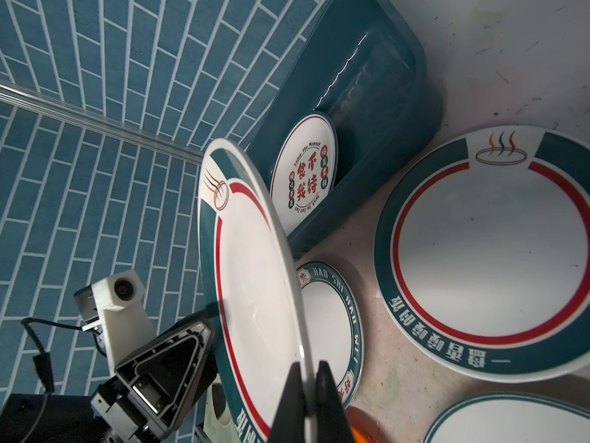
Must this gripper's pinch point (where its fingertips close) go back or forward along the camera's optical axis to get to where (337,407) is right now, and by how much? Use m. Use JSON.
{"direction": "back", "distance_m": 0.024}

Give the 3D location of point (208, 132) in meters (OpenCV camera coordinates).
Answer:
(-0.249, -0.241, 0.752)

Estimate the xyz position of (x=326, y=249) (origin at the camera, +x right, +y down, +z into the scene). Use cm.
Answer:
(4.9, 4.0, 36.5)

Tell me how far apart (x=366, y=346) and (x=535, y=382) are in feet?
0.486

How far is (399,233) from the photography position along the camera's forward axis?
25.9 centimetres

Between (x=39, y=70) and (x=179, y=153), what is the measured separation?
315 mm

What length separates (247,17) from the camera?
0.449 m

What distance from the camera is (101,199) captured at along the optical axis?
2.235 feet

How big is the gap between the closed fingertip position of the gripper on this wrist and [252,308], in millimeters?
82

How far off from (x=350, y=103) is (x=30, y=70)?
696mm

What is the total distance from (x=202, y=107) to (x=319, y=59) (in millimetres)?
385

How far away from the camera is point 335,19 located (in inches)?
13.80

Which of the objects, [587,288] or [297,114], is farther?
[297,114]

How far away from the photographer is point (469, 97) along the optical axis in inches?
9.29

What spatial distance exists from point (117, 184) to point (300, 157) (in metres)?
0.567

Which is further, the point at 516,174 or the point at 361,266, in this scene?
the point at 361,266

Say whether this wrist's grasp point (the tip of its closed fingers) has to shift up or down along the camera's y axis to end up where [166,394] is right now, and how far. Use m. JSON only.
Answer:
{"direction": "down", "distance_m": 0.068}

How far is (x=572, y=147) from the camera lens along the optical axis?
0.156 meters

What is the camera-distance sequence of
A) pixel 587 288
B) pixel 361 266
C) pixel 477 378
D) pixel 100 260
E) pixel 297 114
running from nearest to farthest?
pixel 587 288 → pixel 477 378 → pixel 361 266 → pixel 297 114 → pixel 100 260

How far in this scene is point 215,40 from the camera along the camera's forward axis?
1.607 ft

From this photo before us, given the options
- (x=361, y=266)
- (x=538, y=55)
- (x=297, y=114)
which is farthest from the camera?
(x=297, y=114)

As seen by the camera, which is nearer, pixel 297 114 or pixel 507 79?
pixel 507 79

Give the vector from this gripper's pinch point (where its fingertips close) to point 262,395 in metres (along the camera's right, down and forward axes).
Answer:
(-0.024, 0.050, 0.065)

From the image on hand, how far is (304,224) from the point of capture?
29.7cm

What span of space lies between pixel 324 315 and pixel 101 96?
717 mm

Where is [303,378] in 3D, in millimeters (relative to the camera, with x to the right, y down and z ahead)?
(3, 47, 78)

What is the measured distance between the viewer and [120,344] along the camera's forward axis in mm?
214
